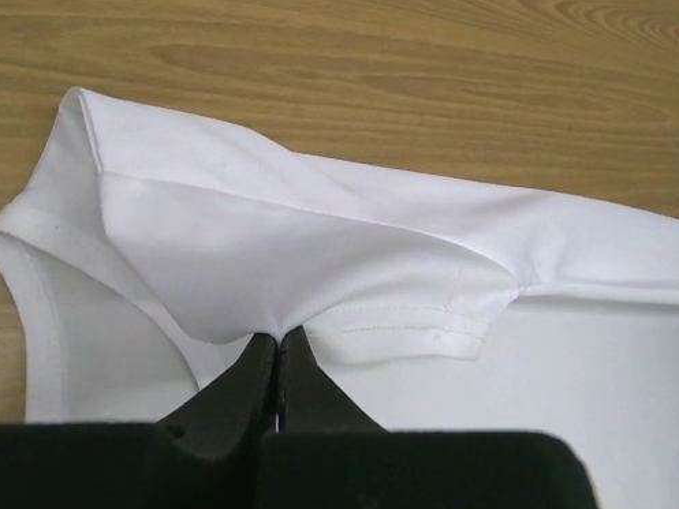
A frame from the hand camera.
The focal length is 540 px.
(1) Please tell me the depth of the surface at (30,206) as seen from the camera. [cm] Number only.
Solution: 20.3
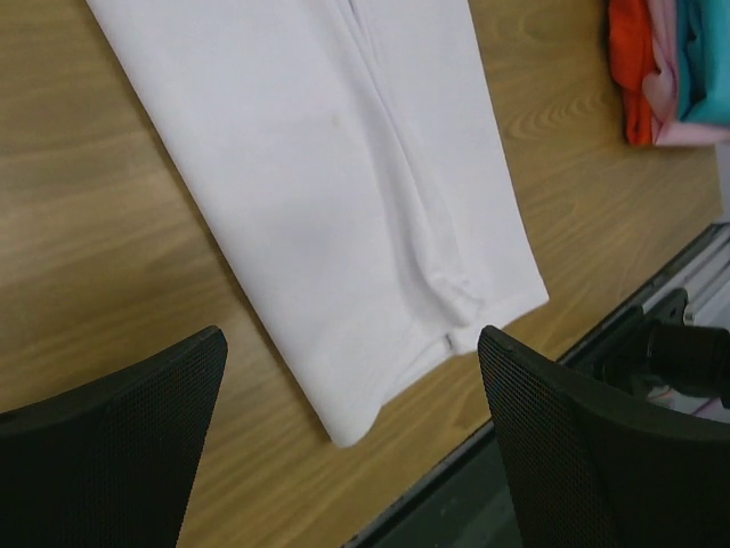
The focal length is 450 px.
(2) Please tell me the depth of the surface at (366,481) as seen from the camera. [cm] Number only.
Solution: 25.7
